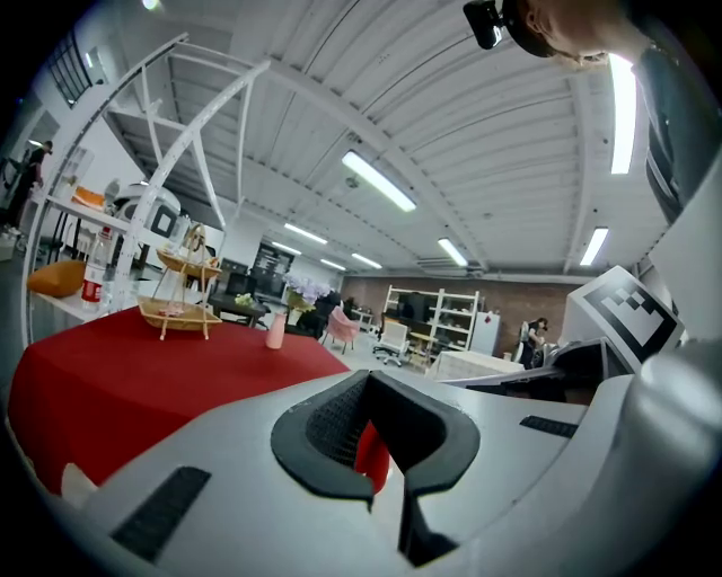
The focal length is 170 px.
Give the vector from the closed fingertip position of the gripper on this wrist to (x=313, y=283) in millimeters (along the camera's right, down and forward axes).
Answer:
(-189, -67, 470)

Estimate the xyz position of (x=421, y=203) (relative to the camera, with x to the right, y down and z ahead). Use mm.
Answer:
(941, -1408, 2606)

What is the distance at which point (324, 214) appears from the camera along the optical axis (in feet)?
12.38

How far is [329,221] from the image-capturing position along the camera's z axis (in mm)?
4064

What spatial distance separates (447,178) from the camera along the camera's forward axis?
1.91 m

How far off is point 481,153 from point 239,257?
18.971 ft

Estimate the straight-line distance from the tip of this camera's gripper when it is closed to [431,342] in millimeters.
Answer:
4437

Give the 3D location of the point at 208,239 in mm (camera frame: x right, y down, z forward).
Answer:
(-4126, -1267, 3469)

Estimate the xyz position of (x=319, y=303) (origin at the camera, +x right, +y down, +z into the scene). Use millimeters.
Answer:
(-745, 270, 2756)

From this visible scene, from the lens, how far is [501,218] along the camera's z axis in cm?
219.9

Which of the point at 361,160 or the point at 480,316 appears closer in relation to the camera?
the point at 361,160

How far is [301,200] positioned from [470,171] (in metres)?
3.20

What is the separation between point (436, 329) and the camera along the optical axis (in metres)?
4.20

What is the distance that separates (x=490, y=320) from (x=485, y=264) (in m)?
1.40

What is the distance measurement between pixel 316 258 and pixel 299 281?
5.24m

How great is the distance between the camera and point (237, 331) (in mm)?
564

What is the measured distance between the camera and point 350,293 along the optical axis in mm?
5846

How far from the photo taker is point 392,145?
1588mm

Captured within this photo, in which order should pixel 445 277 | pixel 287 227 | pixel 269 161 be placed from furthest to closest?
pixel 445 277, pixel 287 227, pixel 269 161

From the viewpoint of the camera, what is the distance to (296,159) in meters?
2.19

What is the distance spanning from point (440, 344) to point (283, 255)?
5.05 meters

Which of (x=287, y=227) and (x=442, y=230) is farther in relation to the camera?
(x=287, y=227)

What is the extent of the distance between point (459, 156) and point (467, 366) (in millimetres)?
2168

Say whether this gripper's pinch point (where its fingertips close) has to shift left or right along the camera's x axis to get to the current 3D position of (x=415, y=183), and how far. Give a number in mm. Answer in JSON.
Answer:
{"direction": "right", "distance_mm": 634}

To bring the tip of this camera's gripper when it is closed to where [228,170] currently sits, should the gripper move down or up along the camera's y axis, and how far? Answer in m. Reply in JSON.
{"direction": "up", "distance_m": 1.131}

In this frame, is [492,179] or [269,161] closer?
[492,179]

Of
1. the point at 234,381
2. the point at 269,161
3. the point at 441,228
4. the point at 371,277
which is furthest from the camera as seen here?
the point at 371,277
